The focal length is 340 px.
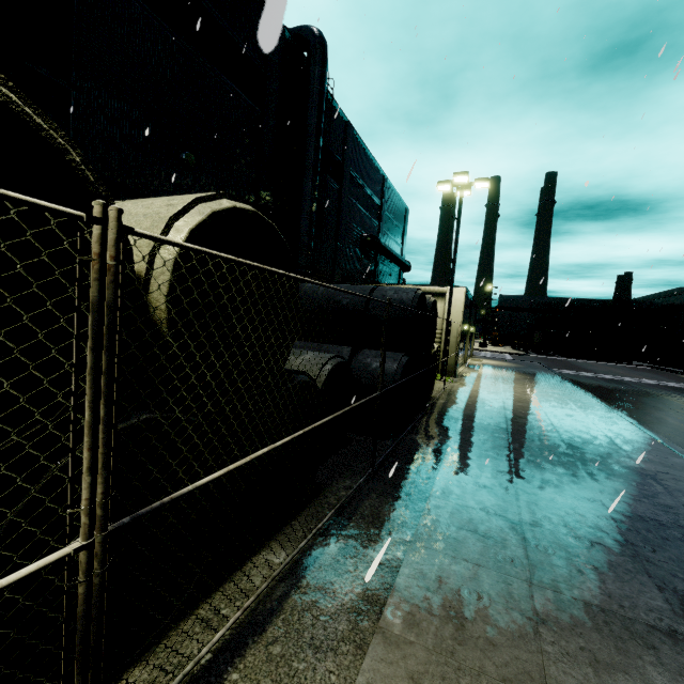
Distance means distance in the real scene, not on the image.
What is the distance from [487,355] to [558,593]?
42.3m

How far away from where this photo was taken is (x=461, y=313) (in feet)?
62.0

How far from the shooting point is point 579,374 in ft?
93.4

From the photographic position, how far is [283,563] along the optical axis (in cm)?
359

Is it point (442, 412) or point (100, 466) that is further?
point (442, 412)

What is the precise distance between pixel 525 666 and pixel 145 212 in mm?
4640

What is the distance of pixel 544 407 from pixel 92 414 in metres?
13.9

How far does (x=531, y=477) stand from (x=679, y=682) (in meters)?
3.67

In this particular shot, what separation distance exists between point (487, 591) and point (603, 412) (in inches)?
485

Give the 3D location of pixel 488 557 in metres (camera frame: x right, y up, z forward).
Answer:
(1.66, -2.44, 3.87)

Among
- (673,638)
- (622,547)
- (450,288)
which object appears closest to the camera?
(673,638)

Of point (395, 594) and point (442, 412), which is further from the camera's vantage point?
point (442, 412)

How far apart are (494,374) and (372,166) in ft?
58.8

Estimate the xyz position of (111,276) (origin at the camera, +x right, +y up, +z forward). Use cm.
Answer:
(-113, 32, 168)

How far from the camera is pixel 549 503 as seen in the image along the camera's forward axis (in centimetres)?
524

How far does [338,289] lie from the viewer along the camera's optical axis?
403 centimetres

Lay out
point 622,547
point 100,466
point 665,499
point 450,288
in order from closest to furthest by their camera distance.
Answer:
1. point 100,466
2. point 622,547
3. point 665,499
4. point 450,288

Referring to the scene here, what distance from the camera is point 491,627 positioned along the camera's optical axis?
9.66ft

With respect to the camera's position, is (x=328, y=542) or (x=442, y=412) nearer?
(x=328, y=542)

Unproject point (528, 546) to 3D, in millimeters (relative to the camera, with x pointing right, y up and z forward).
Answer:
(2252, -2471, 4129)

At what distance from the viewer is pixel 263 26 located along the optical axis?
0.47m

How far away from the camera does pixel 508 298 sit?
72.6 metres

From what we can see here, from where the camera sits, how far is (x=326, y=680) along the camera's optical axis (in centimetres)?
256
